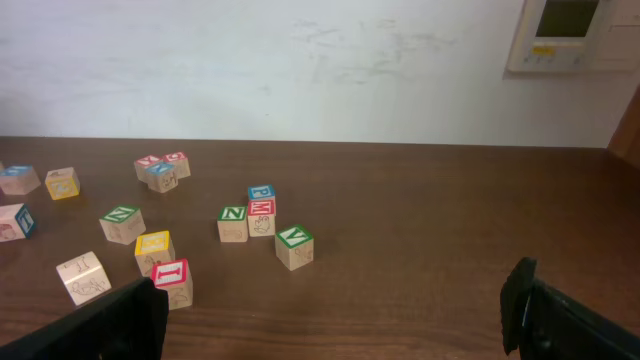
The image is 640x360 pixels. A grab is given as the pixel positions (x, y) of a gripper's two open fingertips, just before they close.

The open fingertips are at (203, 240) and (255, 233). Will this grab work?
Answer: No

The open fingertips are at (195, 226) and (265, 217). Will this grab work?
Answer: No

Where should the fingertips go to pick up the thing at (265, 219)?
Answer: [[215, 222], [284, 214]]

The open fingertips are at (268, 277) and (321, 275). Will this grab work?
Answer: No

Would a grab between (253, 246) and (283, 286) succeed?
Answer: No

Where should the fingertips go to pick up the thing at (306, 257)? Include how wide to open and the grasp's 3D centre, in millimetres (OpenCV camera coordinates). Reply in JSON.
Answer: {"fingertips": [[265, 269], [322, 241]], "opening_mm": 73, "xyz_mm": [-23, 81, 344]}

